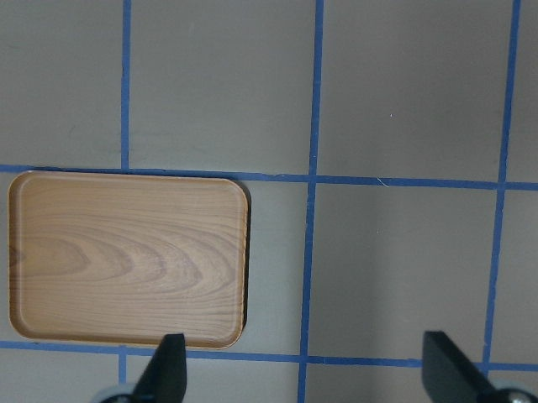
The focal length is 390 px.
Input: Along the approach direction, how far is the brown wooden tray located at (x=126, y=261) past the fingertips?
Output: ~34.8 centimeters
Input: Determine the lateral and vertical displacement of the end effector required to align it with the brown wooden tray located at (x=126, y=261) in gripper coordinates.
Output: left: 20.6 centimeters; down: 6.0 centimeters
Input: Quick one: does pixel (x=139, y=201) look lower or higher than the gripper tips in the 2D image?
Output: higher
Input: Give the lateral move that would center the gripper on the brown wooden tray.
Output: left: 20.6 centimeters
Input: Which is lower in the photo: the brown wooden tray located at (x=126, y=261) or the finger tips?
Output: the finger tips
